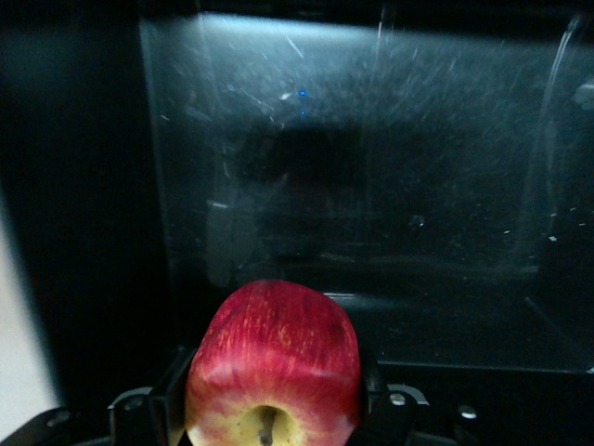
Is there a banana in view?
no
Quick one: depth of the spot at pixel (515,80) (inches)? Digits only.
7.0
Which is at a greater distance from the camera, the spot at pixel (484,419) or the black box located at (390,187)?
black box located at (390,187)
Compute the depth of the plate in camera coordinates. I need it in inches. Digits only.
not in frame
